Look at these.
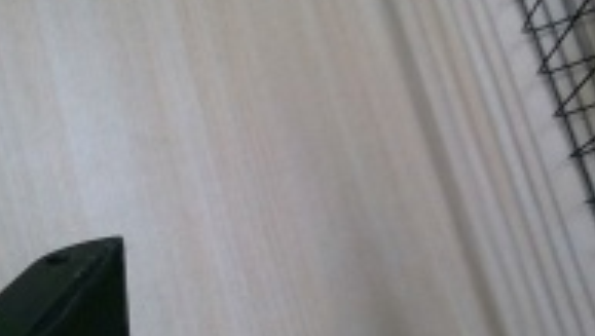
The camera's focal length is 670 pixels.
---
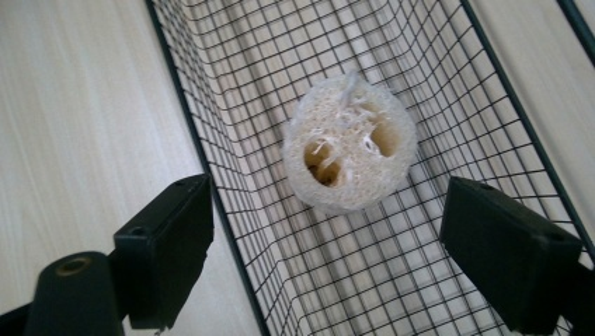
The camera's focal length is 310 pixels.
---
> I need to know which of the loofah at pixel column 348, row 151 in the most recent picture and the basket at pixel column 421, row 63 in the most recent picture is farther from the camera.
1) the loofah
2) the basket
2) the basket
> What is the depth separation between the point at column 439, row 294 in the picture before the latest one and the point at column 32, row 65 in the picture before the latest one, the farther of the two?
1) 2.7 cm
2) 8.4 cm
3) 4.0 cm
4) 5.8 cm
1) 2.7 cm
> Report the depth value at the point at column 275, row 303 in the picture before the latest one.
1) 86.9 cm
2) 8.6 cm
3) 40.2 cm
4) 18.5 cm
4) 18.5 cm
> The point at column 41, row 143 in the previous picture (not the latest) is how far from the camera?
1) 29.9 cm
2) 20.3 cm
2) 20.3 cm
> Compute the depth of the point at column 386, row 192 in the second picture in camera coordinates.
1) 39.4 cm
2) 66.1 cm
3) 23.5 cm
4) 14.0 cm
4) 14.0 cm
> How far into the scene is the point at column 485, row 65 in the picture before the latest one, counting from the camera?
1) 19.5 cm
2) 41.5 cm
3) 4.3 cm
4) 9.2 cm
1) 19.5 cm
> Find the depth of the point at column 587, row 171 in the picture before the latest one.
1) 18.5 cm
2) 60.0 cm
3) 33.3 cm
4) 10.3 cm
1) 18.5 cm
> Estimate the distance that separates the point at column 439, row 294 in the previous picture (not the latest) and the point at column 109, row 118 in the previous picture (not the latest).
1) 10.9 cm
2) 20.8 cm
1) 10.9 cm
